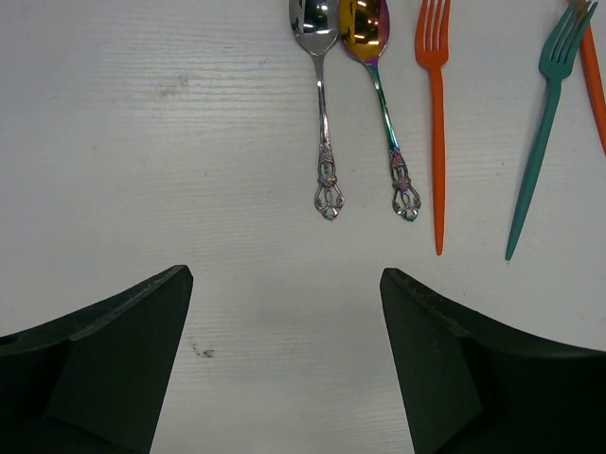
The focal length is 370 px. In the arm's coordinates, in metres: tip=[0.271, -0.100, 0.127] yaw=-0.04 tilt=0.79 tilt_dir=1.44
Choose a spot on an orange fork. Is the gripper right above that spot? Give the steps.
Orange fork: at (432, 27)
Where the gripper would land: (277, 242)
Offset right in the picture: about 0.104 m
Offset up in the picture: about 0.145 m
Picture right, in the arm's axes = (cos(yaw), sin(yaw)) = (cos(-0.04), sin(-0.04)) = (0.999, -0.040)
Picture up, in the arm's axes = (-sin(yaw), cos(yaw)) = (0.040, 0.999)
Move = offset right * picture right + offset up * picture up = 0.104 * (0.999, -0.040) + 0.145 * (0.040, 0.999) = (0.110, 0.141) m
New position = tip + move = (0.271, -0.100) + (0.110, 0.141) = (0.381, 0.041) m
Length of the move = sqrt(0.110^2 + 0.141^2) = 0.179 m
Lined up (within 0.02 m)? 0.179 >= 0.02, so no
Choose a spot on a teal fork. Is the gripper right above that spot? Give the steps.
Teal fork: at (559, 54)
Where the gripper would land: (277, 242)
Offset right in the picture: about 0.196 m
Offset up in the picture: about 0.131 m
Picture right, in the arm's axes = (cos(yaw), sin(yaw)) = (cos(-0.04), sin(-0.04)) = (0.999, -0.040)
Picture up, in the arm's axes = (-sin(yaw), cos(yaw)) = (0.040, 0.999)
Move = offset right * picture right + offset up * picture up = 0.196 * (0.999, -0.040) + 0.131 * (0.040, 0.999) = (0.201, 0.123) m
New position = tip + move = (0.271, -0.100) + (0.201, 0.123) = (0.472, 0.023) m
Length of the move = sqrt(0.201^2 + 0.123^2) = 0.236 m
Lined up (within 0.02 m)? 0.236 >= 0.02, so no
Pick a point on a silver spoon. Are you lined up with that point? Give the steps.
Silver spoon: at (314, 18)
Where the gripper would land: (277, 242)
Offset right in the picture: about 0.023 m
Offset up in the picture: about 0.142 m
Picture right, in the arm's axes = (cos(yaw), sin(yaw)) = (cos(-0.04), sin(-0.04)) = (0.999, -0.040)
Picture up, in the arm's axes = (-sin(yaw), cos(yaw)) = (0.040, 0.999)
Move = offset right * picture right + offset up * picture up = 0.023 * (0.999, -0.040) + 0.142 * (0.040, 0.999) = (0.029, 0.141) m
New position = tip + move = (0.271, -0.100) + (0.029, 0.141) = (0.300, 0.041) m
Length of the move = sqrt(0.029^2 + 0.141^2) = 0.144 m
Lined up (within 0.02 m)? 0.144 >= 0.02, so no
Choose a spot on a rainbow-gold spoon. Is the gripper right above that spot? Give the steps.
Rainbow-gold spoon: at (363, 19)
Where the gripper would land: (277, 242)
Offset right in the picture: about 0.053 m
Offset up in the picture: about 0.142 m
Picture right, in the arm's axes = (cos(yaw), sin(yaw)) = (cos(-0.04), sin(-0.04)) = (0.999, -0.040)
Picture up, in the arm's axes = (-sin(yaw), cos(yaw)) = (0.040, 0.999)
Move = offset right * picture right + offset up * picture up = 0.053 * (0.999, -0.040) + 0.142 * (0.040, 0.999) = (0.059, 0.140) m
New position = tip + move = (0.271, -0.100) + (0.059, 0.140) = (0.330, 0.040) m
Length of the move = sqrt(0.059^2 + 0.140^2) = 0.152 m
Lined up (within 0.02 m)? 0.152 >= 0.02, so no
